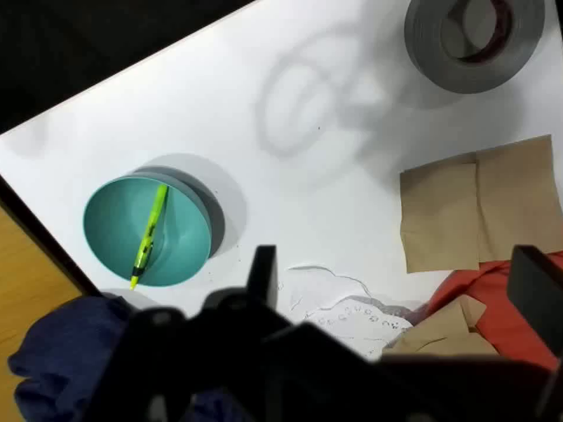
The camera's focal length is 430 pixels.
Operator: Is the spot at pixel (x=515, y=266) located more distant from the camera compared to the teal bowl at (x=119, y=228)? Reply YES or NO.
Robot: NO
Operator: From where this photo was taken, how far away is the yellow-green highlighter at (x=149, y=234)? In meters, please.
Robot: The yellow-green highlighter at (x=149, y=234) sits about 0.642m away.
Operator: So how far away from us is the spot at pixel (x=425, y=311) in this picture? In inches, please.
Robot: 28.1in or so.
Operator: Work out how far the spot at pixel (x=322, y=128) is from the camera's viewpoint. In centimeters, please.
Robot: Around 58.5cm.
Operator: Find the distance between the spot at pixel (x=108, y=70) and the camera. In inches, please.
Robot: Around 49.1in.
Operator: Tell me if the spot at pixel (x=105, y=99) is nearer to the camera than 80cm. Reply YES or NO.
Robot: YES
